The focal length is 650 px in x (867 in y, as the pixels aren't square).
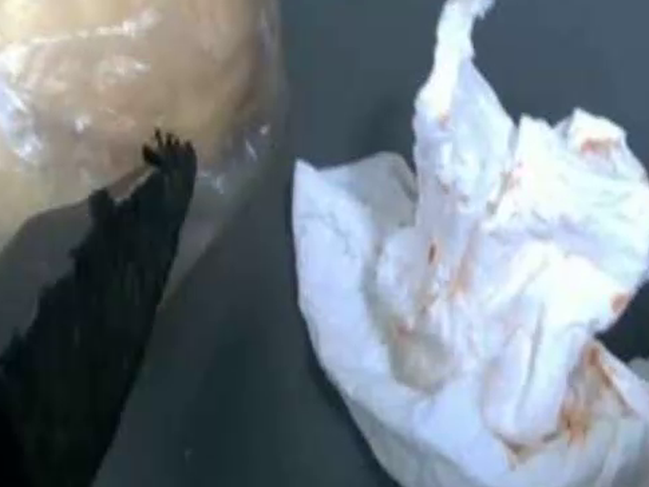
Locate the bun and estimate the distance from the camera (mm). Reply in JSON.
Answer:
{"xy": [22, 7], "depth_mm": 95}

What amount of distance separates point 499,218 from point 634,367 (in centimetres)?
4.3

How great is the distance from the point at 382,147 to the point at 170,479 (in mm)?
65

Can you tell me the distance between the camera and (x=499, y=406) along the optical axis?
98 millimetres

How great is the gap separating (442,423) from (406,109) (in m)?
0.064

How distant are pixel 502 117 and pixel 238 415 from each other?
0.194ft

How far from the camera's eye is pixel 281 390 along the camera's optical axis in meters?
0.119

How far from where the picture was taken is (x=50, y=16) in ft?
0.314

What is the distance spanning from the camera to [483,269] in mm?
98

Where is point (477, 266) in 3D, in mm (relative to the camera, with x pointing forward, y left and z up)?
(99, -24, -3)

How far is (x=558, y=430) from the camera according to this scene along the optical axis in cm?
9.8

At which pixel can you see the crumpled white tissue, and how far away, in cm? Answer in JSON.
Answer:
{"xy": [491, 274], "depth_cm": 9.8}

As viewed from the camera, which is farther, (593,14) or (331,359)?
(593,14)

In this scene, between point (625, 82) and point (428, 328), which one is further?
point (625, 82)

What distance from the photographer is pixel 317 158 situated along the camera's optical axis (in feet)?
0.463

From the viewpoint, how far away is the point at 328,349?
11.5 centimetres

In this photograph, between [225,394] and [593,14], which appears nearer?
[225,394]

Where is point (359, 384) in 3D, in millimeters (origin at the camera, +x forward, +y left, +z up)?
(109, -6, -17)

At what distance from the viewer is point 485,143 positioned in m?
0.097
